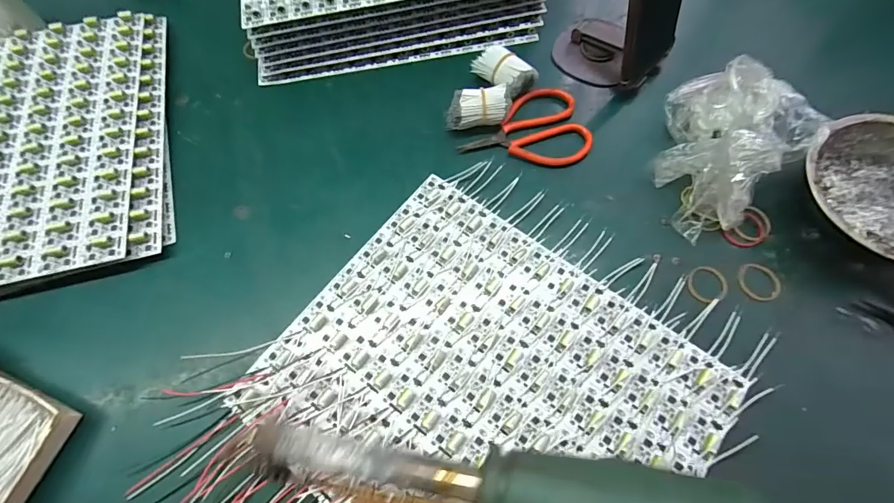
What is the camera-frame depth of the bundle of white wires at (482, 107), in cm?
37.3
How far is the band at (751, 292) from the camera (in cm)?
31.8
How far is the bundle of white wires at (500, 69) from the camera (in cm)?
39.1
